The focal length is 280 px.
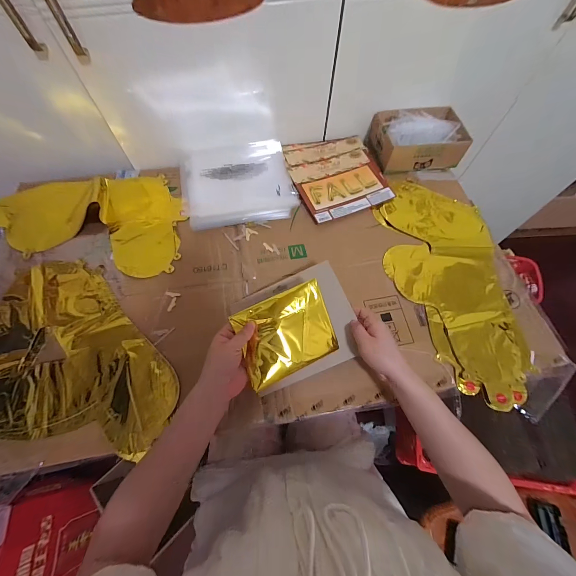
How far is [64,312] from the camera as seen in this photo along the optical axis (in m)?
0.48

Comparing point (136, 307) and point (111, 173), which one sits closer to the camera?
point (136, 307)

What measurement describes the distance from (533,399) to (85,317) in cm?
75.2

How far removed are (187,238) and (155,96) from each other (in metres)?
0.28

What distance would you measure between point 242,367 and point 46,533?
2.820 feet

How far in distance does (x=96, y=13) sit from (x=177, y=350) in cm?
54.3

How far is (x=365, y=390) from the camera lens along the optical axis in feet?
1.46

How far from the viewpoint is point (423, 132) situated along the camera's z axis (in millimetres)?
620

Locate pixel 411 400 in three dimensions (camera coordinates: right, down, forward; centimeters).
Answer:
(16.6, 15.2, 37.2)

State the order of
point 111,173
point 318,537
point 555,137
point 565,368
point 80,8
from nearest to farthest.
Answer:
point 318,537 → point 80,8 → point 565,368 → point 111,173 → point 555,137

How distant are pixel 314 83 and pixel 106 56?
393mm

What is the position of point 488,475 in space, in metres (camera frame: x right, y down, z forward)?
(0.248, 0.232, 0.343)

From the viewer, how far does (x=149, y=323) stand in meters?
0.48

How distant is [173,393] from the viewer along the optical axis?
16.86 inches

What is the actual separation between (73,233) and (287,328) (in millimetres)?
481

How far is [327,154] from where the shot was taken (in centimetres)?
65.6

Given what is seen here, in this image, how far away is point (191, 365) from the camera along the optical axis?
452mm

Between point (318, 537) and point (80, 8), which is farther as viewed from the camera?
point (80, 8)

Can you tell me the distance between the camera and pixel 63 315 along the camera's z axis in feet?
1.57

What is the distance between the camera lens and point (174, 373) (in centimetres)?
44.4

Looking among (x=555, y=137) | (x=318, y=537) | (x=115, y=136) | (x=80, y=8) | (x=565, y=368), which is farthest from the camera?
(x=555, y=137)

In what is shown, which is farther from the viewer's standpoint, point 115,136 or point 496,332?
point 115,136

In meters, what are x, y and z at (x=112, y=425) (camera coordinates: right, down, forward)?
(-0.261, 0.204, 0.413)
